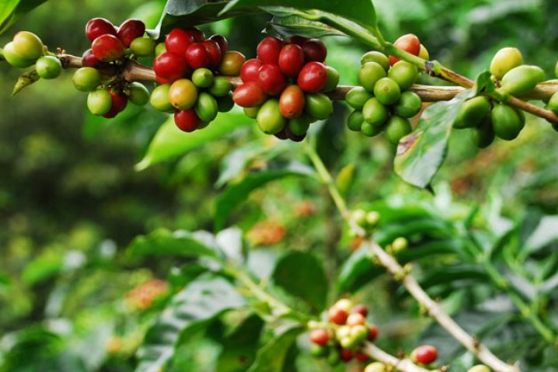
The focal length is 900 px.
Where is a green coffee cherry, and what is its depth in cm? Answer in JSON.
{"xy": [522, 79], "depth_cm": 31.6}
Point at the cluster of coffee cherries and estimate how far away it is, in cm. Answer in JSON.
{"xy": [386, 92], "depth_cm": 32.4}
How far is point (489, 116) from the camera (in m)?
0.328
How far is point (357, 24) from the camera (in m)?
0.329
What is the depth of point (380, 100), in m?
0.328
